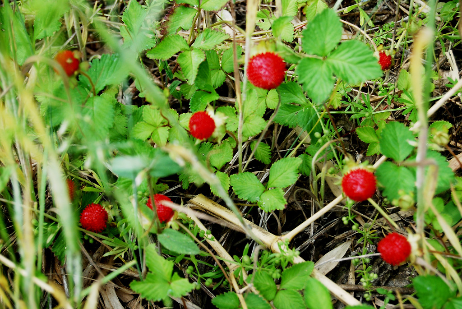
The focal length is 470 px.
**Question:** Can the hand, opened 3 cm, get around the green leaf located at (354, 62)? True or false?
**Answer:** True

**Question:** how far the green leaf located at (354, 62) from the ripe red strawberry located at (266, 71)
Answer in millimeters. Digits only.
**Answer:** 30

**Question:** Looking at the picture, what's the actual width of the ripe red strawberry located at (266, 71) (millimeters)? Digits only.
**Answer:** 13

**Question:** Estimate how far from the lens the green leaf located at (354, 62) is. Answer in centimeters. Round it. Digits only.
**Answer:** 16

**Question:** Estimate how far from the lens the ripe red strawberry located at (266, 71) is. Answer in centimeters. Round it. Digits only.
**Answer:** 16

